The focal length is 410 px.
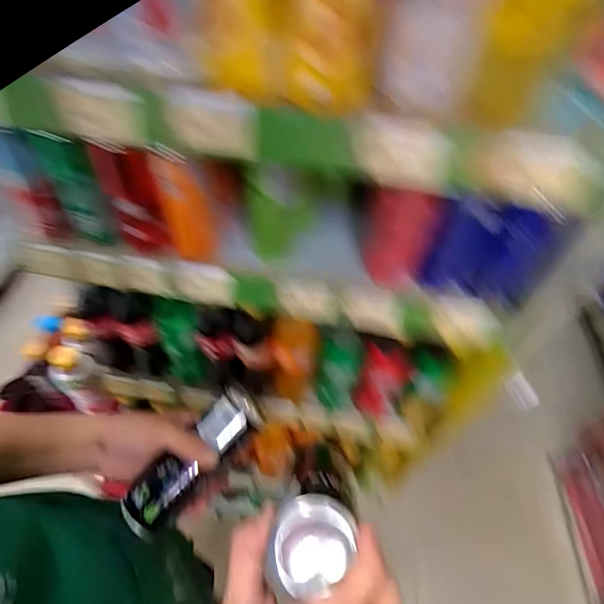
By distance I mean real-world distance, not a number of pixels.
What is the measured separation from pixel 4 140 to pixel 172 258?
7.75 inches

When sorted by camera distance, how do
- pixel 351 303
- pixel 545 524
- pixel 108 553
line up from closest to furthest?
pixel 108 553 < pixel 351 303 < pixel 545 524

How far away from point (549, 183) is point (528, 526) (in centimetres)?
111.7

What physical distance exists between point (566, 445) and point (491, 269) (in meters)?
1.513

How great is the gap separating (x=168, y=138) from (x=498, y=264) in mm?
342

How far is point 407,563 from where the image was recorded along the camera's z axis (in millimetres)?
1153

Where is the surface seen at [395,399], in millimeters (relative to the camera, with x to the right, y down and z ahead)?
(161, 169, 700)

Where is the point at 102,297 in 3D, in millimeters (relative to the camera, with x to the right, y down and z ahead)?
(-299, -7, 608)

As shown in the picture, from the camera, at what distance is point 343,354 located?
1.963ft

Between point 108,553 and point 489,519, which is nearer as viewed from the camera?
point 108,553

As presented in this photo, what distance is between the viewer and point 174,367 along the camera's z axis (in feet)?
2.287

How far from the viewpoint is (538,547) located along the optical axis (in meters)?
1.088

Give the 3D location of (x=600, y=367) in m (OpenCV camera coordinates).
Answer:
(1.367, 0.299, 1.860)

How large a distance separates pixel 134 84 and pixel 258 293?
24.8 centimetres

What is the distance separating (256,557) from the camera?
0.252m

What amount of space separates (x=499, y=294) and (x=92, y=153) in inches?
17.49

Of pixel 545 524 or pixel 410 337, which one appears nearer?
pixel 410 337

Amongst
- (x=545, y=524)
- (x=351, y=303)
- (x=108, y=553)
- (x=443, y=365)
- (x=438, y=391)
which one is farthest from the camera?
(x=545, y=524)

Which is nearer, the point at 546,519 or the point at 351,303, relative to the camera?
the point at 351,303

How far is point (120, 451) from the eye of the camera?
0.390 m

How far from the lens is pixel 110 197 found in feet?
1.420

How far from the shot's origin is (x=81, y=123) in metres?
0.348

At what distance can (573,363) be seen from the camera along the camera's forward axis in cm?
195.5
